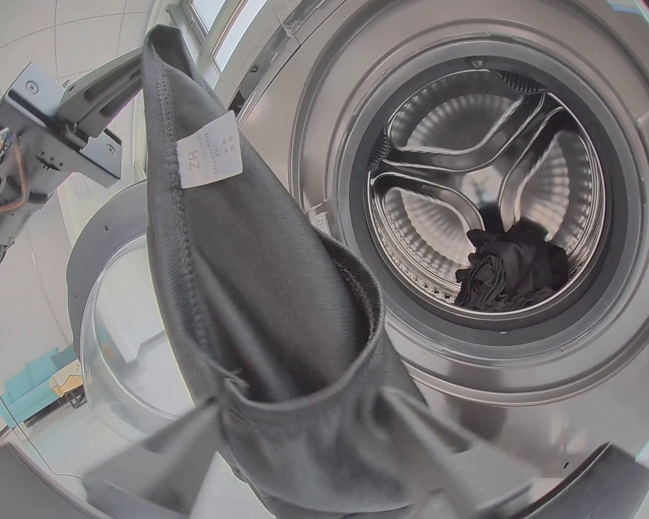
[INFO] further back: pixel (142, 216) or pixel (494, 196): Pixel (494, 196)
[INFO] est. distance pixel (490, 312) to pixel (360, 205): 23 cm
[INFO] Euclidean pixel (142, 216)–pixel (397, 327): 37 cm
